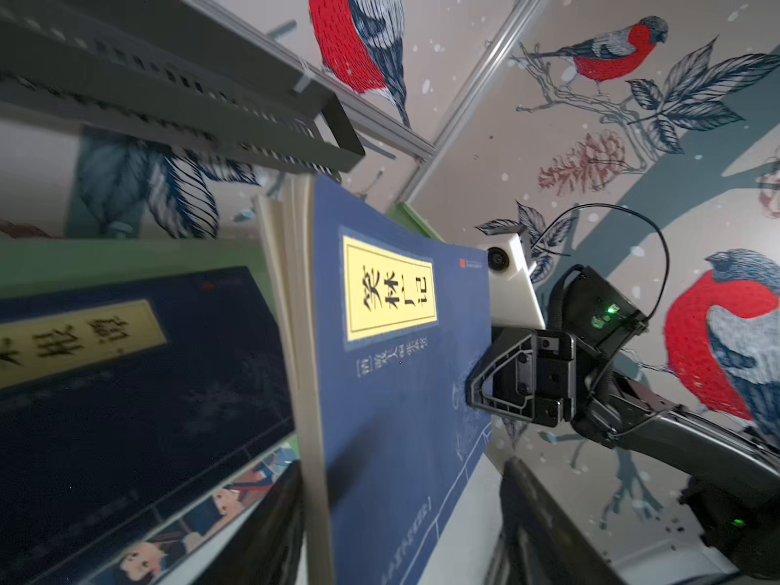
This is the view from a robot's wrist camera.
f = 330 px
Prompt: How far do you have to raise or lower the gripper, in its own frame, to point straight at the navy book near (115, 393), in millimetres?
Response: It's 30 mm down.

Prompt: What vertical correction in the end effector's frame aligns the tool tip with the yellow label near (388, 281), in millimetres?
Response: You'd move 35 mm up.

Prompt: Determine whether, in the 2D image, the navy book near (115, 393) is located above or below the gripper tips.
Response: The navy book near (115, 393) appears above the gripper tips in the 2D image.

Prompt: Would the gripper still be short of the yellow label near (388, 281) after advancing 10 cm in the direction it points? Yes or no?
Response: No

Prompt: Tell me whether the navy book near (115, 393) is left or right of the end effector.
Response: Left, no doubt.

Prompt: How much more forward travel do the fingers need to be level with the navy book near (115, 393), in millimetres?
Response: 63 mm forward.

